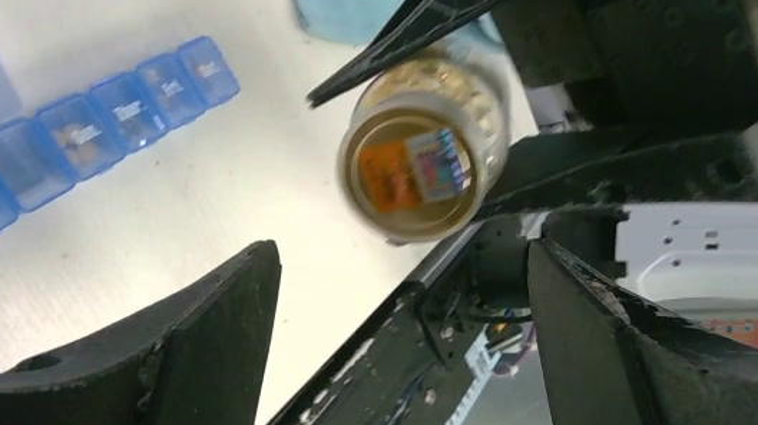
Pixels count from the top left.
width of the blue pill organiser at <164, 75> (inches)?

0.9

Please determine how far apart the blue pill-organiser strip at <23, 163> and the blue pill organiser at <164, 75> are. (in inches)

3.3

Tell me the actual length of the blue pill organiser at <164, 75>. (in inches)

1.5

